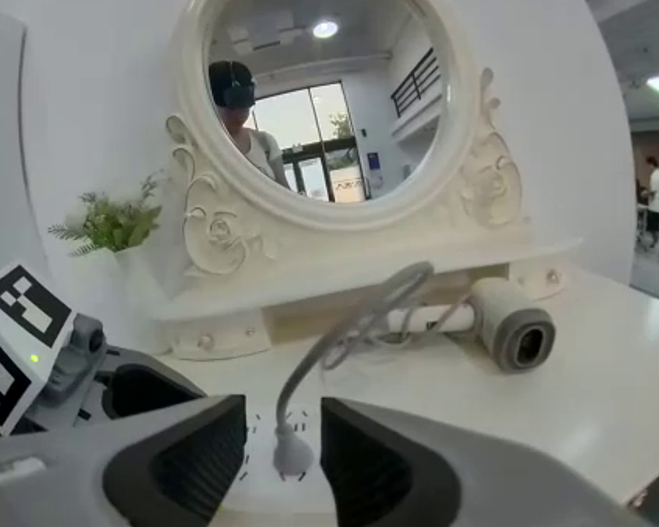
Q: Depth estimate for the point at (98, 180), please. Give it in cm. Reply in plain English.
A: The distance from the camera to the point at (98, 180) is 34.1 cm.
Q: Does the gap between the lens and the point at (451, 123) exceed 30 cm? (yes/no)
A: Yes.
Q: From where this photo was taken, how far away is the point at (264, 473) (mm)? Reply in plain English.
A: The camera is separated from the point at (264, 473) by 141 mm.
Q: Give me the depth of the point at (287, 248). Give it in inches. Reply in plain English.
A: The estimated depth of the point at (287, 248) from the camera is 16.0 in.
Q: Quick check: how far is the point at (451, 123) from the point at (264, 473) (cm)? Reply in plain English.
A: The straight-line distance between the point at (451, 123) and the point at (264, 473) is 56.2 cm.
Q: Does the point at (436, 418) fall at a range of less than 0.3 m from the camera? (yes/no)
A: Yes.
